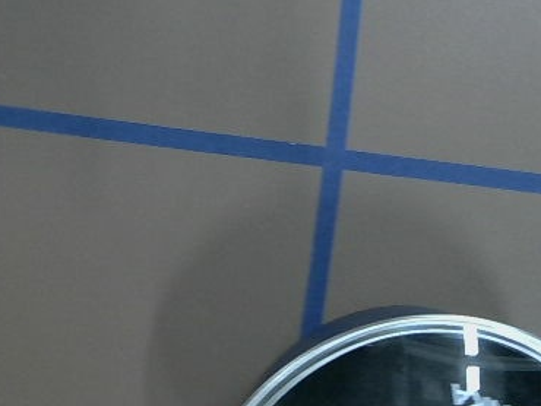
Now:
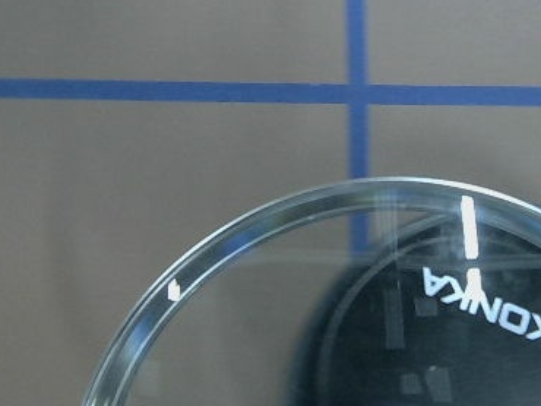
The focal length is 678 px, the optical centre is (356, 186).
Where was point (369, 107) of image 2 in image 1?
[344, 173]
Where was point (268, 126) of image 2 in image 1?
[239, 180]
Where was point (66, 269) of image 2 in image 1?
[14, 302]
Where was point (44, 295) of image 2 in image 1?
out of view
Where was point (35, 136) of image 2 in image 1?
out of view
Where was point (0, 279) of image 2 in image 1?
out of view
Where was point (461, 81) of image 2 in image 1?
[438, 158]
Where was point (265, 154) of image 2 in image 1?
[233, 208]
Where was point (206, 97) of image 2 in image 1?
[180, 143]
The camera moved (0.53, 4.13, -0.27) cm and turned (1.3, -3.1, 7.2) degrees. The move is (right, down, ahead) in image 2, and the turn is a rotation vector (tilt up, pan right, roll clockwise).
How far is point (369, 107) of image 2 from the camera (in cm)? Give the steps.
Match in image 1: (344, 173)
Lens distortion: small
With the camera's turn undone = (344, 173) rotated by (-1.3, 3.1, -7.2) degrees = (380, 188)
Parallax in y = 188 - 107 = 81 px
Pixels from centre = 188 - 186 = 2 px
Depth = (focal length · move down - pixels from centre · move ahead) / parallax = (678 · 4.13 - 2 · (-0.27)) / 81 = (2800.14 - (-0.54)) / 81 = 2800.68 / 81 = 34.6 cm
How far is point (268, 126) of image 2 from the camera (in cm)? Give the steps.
Match in image 1: (239, 180)
Lens distortion: small
With the camera's turn undone = (239, 180) rotated by (-1.3, 3.1, -7.2) degrees = (277, 208)
Parallax in y = 208 - 126 = 82 px
Pixels from centre = 208 - 186 = 22 px
Depth = (focal length · move down - pixels from centre · move ahead) / parallax = (678 · 4.13 - 22 · (-0.27)) / 82 = (2800.14 - (-5.94)) / 82 = 2806.08 / 82 = 34.2 cm
